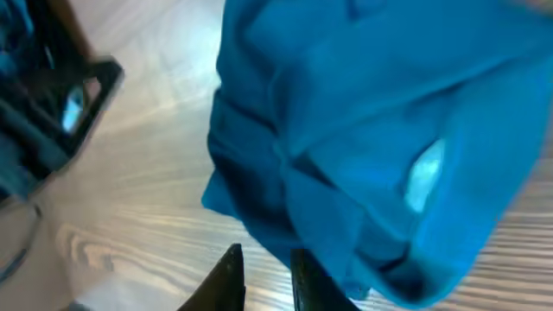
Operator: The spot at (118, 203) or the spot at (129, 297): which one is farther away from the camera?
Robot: the spot at (129, 297)
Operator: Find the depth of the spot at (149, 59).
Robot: 33.8 cm
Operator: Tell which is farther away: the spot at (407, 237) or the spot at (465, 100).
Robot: the spot at (407, 237)
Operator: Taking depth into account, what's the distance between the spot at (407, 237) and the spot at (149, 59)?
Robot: 33.1 cm
